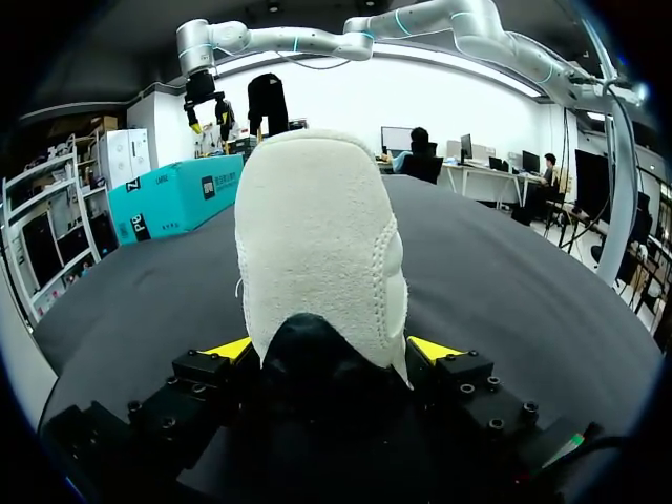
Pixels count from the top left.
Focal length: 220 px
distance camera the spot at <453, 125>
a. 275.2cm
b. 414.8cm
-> a. 275.2cm
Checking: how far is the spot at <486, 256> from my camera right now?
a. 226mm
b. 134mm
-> a. 226mm
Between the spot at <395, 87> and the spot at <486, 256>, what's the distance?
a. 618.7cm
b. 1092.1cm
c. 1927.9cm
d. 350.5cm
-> d. 350.5cm
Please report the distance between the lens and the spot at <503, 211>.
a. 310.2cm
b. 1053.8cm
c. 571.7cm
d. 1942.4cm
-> a. 310.2cm
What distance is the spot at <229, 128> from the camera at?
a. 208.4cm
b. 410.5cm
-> a. 208.4cm
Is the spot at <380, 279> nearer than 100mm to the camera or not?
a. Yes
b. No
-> a. Yes
